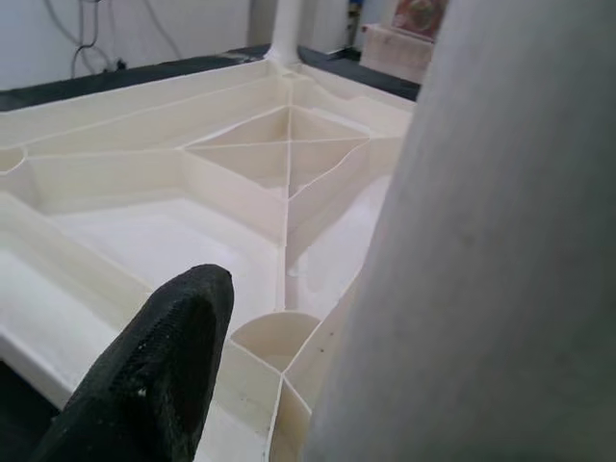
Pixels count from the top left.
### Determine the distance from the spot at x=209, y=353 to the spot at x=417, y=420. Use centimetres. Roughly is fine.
4 cm

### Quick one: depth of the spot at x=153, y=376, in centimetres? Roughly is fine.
6 cm

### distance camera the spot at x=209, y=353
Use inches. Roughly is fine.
3 in

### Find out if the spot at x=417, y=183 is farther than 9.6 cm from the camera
no

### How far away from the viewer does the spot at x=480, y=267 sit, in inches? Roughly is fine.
2 in

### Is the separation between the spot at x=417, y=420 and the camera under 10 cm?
yes

